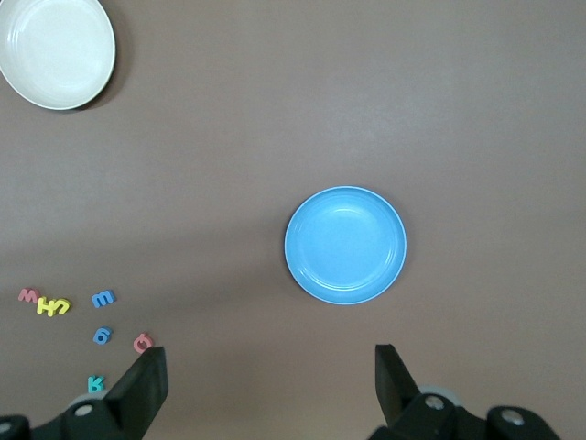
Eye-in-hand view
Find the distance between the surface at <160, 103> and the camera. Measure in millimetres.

581 millimetres

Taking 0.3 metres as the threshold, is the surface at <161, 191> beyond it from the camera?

yes

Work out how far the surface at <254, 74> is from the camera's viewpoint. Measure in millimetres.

567 millimetres

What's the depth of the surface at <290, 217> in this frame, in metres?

0.599 metres

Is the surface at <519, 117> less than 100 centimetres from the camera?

yes

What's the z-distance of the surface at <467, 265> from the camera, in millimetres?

596 millimetres

